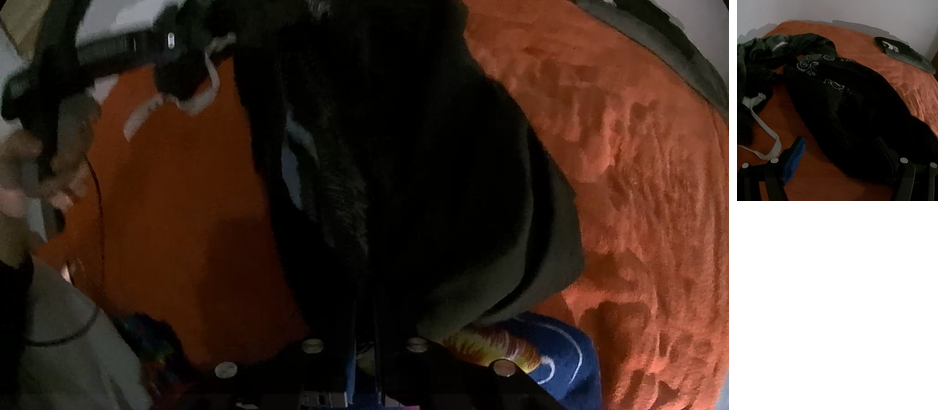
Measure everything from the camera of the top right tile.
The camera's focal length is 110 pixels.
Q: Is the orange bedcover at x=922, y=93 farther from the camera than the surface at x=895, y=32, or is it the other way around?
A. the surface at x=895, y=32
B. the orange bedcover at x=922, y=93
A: A. the surface at x=895, y=32
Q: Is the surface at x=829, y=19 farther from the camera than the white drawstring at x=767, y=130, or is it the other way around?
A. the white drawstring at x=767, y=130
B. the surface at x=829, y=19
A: B. the surface at x=829, y=19
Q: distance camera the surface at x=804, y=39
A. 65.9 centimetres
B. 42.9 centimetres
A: B. 42.9 centimetres
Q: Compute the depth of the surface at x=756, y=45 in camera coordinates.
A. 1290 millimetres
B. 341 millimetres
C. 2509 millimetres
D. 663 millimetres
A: B. 341 millimetres
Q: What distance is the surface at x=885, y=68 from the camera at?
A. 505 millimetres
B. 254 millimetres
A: A. 505 millimetres
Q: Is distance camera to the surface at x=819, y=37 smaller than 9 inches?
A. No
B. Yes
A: A. No
